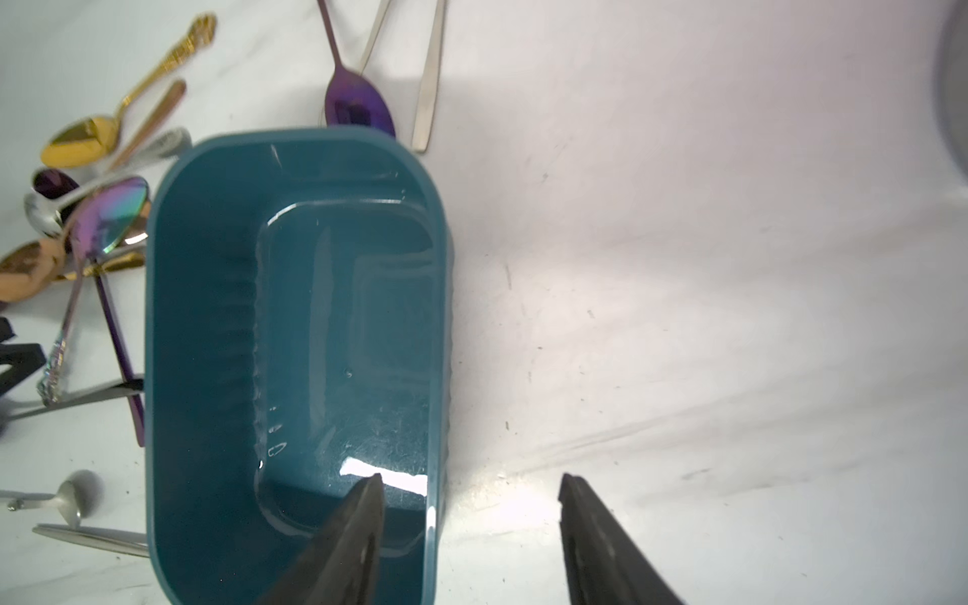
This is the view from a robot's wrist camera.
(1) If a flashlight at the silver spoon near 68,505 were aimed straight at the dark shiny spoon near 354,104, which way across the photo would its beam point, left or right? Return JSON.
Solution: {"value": "right"}
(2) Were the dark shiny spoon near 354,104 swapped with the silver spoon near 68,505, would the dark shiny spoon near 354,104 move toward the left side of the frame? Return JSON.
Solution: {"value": "yes"}
